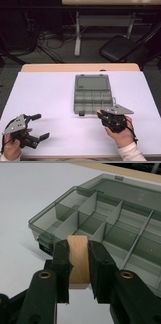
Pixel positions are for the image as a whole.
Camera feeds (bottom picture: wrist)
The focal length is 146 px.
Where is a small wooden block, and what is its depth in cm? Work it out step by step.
Position in the image: (78, 260)
Edges: (77, 236), (79, 289)
Size in the image = √((79 - 77)² + (289 - 236)²) = 53 px
True size ≈ 3.6 cm
Depth = focal length × true size / size in the image = 146 × 3.6 / 53 = 9.9 cm
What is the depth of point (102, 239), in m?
0.24
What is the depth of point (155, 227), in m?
0.24
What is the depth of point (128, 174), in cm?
41.4
